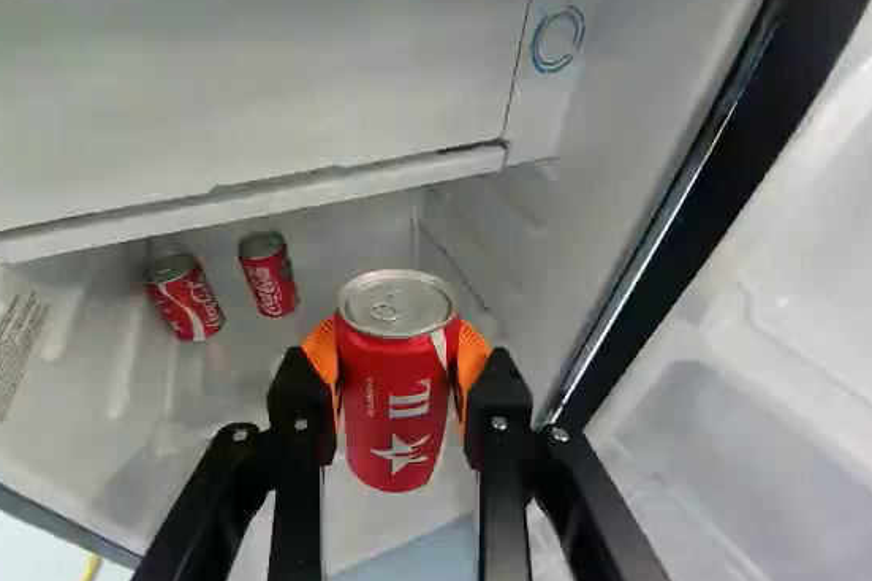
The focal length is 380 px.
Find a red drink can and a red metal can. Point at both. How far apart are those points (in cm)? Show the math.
Red drink can: at (399, 323), depth ≈ 16.0 cm
Red metal can: at (265, 260), depth ≈ 43.3 cm
Difference across the image ≈ 15.7 cm
Depth difference = 43.3 - 16.0 = 27.3 cm
Straight-line distance = √(difference across the image² + depth difference²) = √(15.7² + 27.3²) = 31.5 cm
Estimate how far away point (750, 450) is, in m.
0.20
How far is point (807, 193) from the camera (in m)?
0.14
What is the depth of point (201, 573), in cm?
9.3
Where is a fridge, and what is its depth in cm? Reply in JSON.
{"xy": [578, 105], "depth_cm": 27.1}
